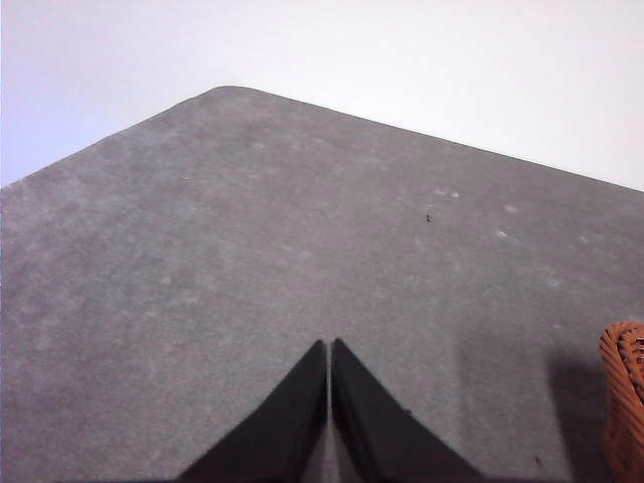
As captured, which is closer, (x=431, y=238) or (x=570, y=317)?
(x=570, y=317)

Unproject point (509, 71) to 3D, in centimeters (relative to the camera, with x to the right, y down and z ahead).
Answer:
(25.3, -24.5, 66.5)

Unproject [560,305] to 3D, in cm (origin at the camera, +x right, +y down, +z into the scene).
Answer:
(19.5, 5.6, 39.7)

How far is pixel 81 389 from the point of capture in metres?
0.239

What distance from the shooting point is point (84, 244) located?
1.107 ft

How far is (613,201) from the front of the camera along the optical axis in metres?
0.642

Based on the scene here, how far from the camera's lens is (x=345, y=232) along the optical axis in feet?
1.397

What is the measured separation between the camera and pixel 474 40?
0.654 metres

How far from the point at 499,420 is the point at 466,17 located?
562 millimetres

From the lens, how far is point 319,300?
0.337 m

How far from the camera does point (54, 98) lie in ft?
2.667

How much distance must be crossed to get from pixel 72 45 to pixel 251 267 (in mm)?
648

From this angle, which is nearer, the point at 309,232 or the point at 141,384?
the point at 141,384

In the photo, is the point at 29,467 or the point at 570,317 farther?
the point at 570,317

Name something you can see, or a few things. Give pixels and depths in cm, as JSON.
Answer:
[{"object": "basket", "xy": [626, 397], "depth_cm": 22.2}, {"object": "grey table", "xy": [253, 253], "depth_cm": 37.0}]

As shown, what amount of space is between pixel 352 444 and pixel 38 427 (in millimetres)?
203

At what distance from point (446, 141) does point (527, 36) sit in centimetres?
17.9

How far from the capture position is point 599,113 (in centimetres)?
66.8
